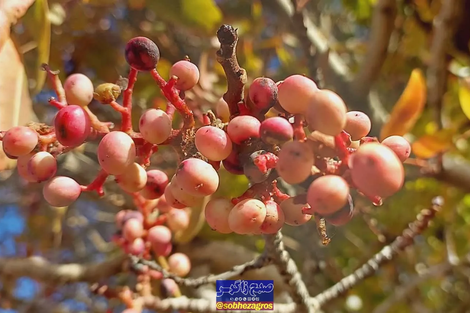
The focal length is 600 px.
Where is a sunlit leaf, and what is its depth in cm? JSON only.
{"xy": [7, 97], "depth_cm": 14.8}
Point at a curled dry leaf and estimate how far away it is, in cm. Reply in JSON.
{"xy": [407, 107], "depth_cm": 18.1}
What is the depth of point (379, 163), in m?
0.091
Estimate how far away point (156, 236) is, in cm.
16.8
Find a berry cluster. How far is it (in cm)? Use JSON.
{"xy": [224, 137], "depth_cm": 10.3}
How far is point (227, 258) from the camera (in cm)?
23.8
